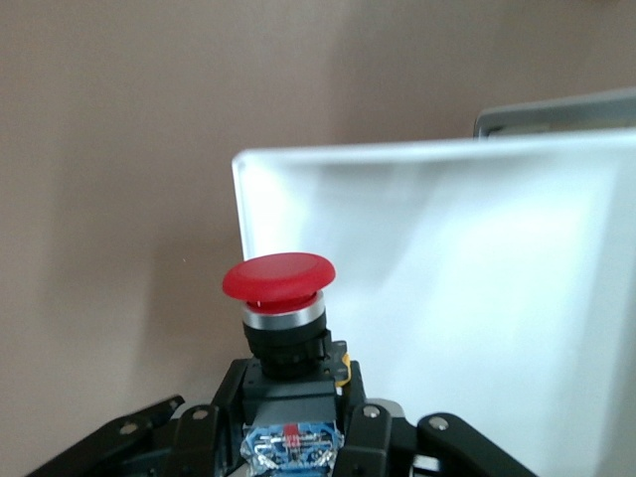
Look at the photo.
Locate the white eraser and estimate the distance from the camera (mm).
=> No white eraser in view, so I can't say.
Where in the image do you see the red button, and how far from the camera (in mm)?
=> [279, 282], 132 millimeters
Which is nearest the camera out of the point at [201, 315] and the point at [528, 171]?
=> It looks like the point at [528, 171] is nearer.
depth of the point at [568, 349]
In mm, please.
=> It's 267 millimeters away.
